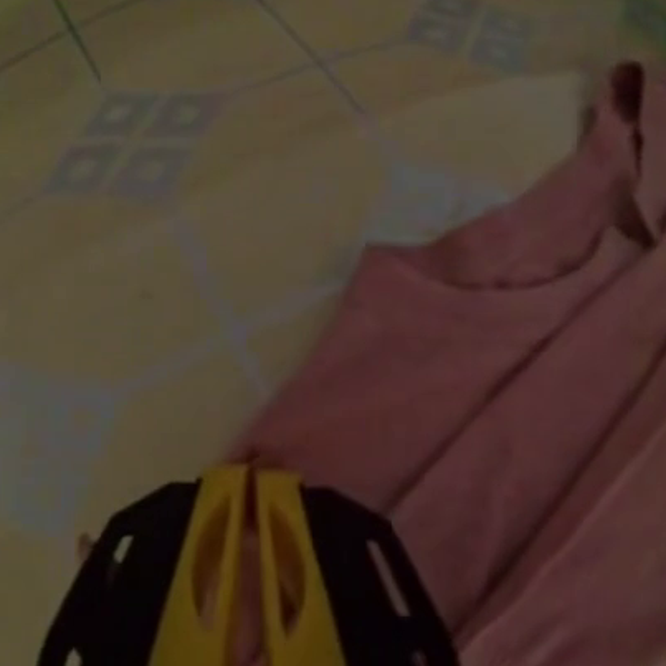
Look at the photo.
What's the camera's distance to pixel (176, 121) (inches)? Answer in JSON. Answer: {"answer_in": 8.8}
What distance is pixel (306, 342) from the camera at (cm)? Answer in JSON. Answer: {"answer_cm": 19.2}
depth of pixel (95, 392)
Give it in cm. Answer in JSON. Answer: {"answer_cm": 18.0}
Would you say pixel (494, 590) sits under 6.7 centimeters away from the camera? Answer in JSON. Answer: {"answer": false}
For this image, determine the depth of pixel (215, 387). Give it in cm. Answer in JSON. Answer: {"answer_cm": 18.4}
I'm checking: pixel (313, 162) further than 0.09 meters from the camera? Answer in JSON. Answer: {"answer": true}
